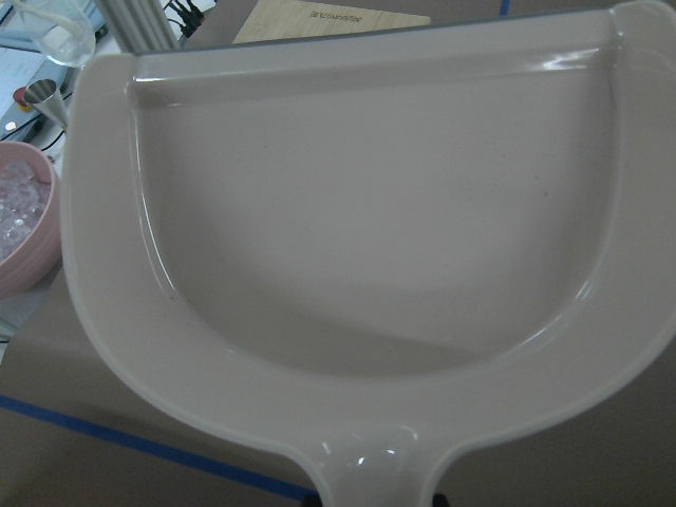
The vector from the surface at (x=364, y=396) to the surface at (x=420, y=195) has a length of 8.7 centimeters.
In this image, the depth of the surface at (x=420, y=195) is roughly 21.0 centimeters.
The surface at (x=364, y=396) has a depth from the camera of 17.9 centimeters.
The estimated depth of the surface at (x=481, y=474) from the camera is 37.6 centimeters.
